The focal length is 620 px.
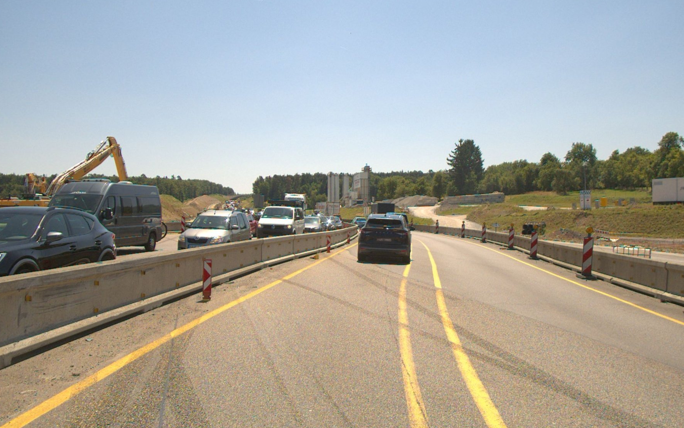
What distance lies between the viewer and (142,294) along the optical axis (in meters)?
9.10

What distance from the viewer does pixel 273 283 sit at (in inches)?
534

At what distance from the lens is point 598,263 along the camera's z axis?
18.9 metres

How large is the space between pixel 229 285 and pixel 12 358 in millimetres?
7137

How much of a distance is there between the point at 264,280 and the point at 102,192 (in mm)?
9250

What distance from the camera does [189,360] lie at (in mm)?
6390

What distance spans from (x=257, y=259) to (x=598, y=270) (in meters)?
10.2

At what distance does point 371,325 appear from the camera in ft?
28.4

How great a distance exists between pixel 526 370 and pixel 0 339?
5188 mm

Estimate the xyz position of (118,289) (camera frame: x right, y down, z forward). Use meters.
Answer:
(-3.07, 0.99, 8.54)

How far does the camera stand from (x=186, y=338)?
24.5 ft

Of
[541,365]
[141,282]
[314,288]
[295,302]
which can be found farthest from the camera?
[314,288]

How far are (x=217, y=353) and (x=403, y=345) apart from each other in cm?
216

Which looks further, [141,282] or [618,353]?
[141,282]

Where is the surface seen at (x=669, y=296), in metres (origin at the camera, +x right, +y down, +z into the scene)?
(6.93, 1.65, 13.08)

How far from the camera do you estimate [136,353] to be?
21.7ft

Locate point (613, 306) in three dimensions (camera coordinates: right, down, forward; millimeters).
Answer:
(5062, 1649, 11546)

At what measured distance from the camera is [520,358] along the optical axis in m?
6.85

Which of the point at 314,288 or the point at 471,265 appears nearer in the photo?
the point at 314,288

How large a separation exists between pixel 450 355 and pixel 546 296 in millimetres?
6560

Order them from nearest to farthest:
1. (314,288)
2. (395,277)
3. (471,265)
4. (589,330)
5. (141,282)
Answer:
1. (589,330)
2. (141,282)
3. (314,288)
4. (395,277)
5. (471,265)

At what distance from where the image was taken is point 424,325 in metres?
8.76

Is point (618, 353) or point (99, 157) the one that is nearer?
point (618, 353)
